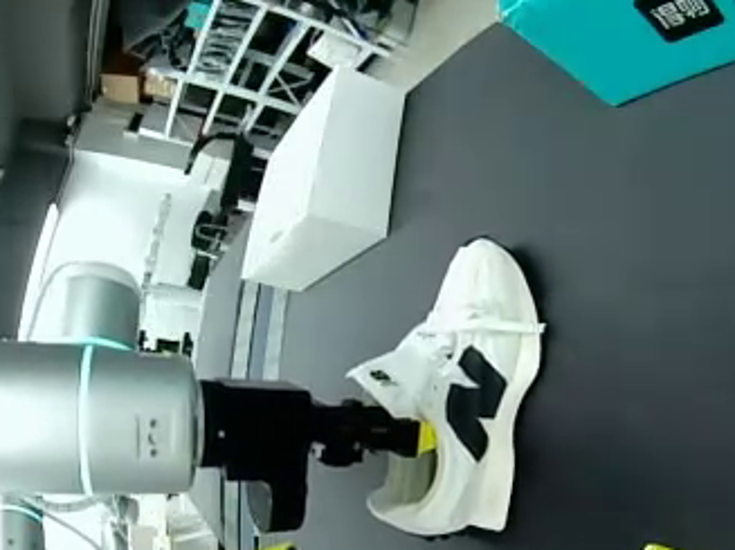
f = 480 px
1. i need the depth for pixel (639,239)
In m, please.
0.34
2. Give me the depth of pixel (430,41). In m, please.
2.83
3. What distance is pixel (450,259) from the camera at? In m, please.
0.58
